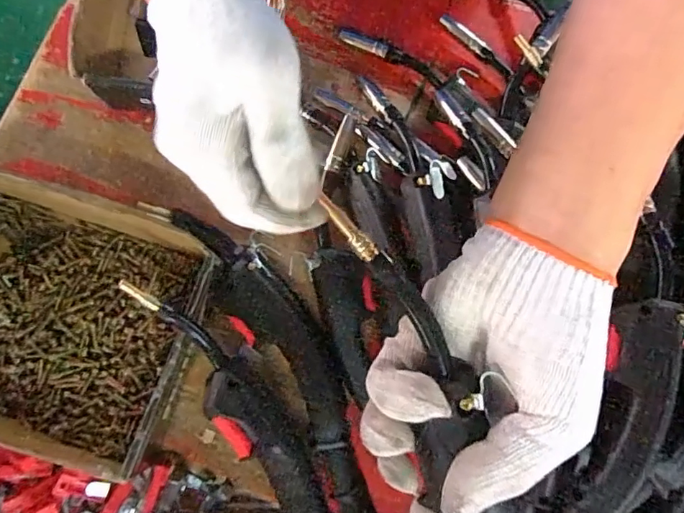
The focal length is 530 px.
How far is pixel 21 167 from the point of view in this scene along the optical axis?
49.0cm

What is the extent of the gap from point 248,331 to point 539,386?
26.2cm

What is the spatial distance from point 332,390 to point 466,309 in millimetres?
209

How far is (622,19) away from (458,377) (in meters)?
0.20

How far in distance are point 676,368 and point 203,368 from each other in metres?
0.37

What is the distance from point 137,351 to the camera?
0.46 meters

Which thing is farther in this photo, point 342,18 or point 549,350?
point 342,18

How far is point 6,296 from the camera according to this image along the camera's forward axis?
47.0cm

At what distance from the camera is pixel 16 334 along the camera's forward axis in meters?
0.46

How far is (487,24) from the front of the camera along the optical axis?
56.4cm

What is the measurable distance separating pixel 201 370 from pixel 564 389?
0.33m

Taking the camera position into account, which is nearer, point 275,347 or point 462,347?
point 462,347

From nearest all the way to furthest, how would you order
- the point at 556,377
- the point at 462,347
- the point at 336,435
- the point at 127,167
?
the point at 556,377, the point at 462,347, the point at 336,435, the point at 127,167

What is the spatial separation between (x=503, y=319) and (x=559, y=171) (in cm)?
7.8

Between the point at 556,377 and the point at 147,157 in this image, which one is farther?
the point at 147,157

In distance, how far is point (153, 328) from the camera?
0.46 metres

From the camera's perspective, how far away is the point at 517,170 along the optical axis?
276 millimetres

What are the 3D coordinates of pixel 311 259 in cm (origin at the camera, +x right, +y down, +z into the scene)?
(-2.7, 0.1, 45.9)

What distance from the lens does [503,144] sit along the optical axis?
455 millimetres

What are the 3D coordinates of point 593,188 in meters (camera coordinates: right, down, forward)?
(0.121, -0.033, 0.252)

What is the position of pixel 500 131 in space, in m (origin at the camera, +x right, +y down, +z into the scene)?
(0.141, -0.111, 0.458)

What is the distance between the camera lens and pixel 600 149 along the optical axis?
25.1cm

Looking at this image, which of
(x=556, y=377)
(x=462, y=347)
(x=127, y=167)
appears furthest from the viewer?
(x=127, y=167)
